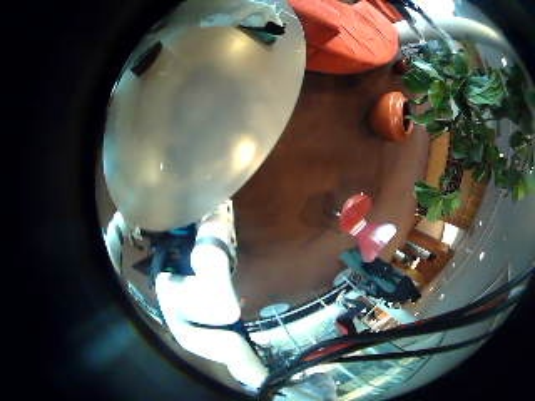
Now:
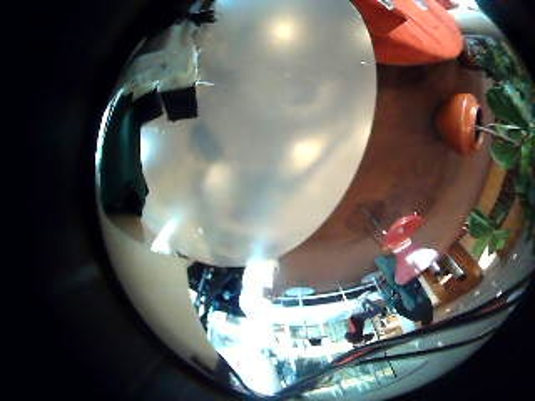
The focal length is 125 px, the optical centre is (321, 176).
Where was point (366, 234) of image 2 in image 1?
[325, 227]
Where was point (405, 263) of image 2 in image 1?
[367, 242]
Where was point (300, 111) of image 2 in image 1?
[261, 70]
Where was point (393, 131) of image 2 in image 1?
[331, 128]
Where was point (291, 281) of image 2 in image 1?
[261, 297]
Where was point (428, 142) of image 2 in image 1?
[363, 137]
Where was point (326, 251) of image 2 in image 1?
[288, 255]
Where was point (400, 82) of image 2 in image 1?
[335, 88]
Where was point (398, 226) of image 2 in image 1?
[350, 207]
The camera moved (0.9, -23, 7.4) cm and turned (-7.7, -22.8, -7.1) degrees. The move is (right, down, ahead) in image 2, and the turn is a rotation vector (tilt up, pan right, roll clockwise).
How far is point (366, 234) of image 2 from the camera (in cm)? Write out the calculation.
Same point in image 1: (325, 227)
Lens distortion: too large to triangulate
Depth ≈ 151.8 cm
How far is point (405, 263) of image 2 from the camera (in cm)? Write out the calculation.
Same point in image 1: (367, 242)
Lens distortion: too large to triangulate
Depth ≈ 83.5 cm
